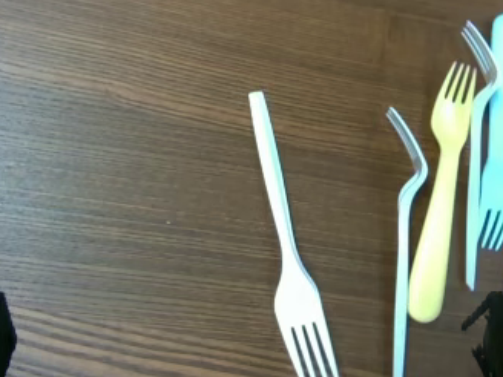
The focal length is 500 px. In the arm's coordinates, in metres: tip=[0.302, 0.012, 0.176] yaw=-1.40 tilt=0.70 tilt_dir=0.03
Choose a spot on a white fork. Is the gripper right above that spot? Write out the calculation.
White fork: at (299, 311)
Going straight down, the gripper lands at: (206, 277)
Error right in the picture ≈ 0.052 m
Error up in the picture ≈ -0.018 m
Picture right, in the arm's axes = (cos(yaw), sin(yaw)) = (cos(-1.40), sin(-1.40)) = (0.170, -0.985)
Picture up, in the arm's axes = (-sin(yaw), cos(yaw)) = (0.985, 0.170)
Move = error right × picture right + error up × picture up = 0.052 × (0.170, -0.985) + (-0.018) × (0.985, 0.170) = (-0.009, -0.054) m
New position = tip + move = (0.302, 0.012) + (-0.009, -0.054) = (0.293, -0.042) m
Length of the move = √((-0.009)² + (-0.054)²) = 0.055 m
Lined up (within 0.02 m)? 0.055 ≥ 0.02, so no
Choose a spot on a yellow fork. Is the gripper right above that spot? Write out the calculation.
Yellow fork: at (453, 106)
Going straight down, the gripper lands at: (206, 277)
Error right in the picture ≈ 0.153 m
Error up in the picture ≈ 0.106 m
Picture right, in the arm's axes = (cos(yaw), sin(yaw)) = (cos(-1.40), sin(-1.40)) = (0.170, -0.985)
Picture up, in the arm's axes = (-sin(yaw), cos(yaw)) = (0.985, 0.170)
Move = error right × picture right + error up × picture up = 0.153 × (0.170, -0.985) + 0.106 × (0.985, 0.170) = (0.130, -0.133) m
New position = tip + move = (0.302, 0.012) + (0.130, -0.133) = (0.432, -0.121) m
Length of the move = √(0.130² + (-0.133)²) = 0.186 m
Lined up (within 0.02 m)? 0.186 ≥ 0.02, so no
